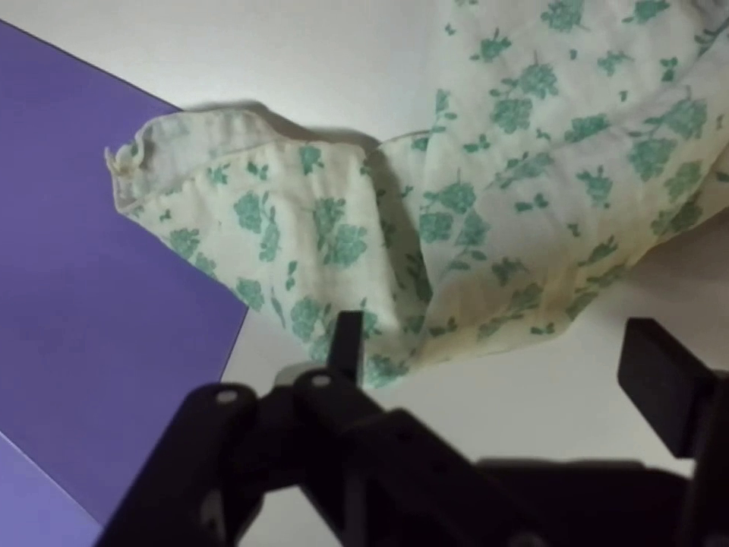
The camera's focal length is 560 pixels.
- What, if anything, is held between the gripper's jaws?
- Nothing; the jaws are open
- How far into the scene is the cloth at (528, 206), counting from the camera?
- 6.9 inches
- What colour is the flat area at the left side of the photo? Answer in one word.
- Purple
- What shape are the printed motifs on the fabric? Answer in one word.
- Flowers
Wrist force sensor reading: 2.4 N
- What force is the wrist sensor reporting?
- The wrist sensor is reporting a force of 2.4 N.
